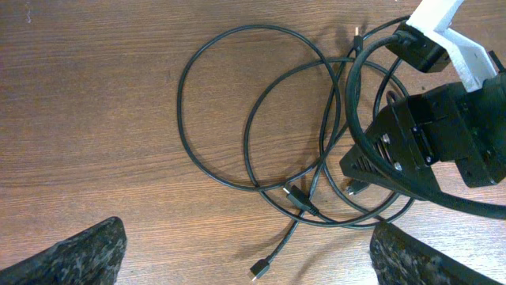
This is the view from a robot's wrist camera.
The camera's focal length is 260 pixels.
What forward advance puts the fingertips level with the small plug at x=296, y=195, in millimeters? The small plug at x=296, y=195 is 189 mm ahead.
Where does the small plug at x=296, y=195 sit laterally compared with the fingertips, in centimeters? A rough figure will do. About 5 cm to the right.
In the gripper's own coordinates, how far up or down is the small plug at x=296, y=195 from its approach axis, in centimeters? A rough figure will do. You'd move 13 cm down.
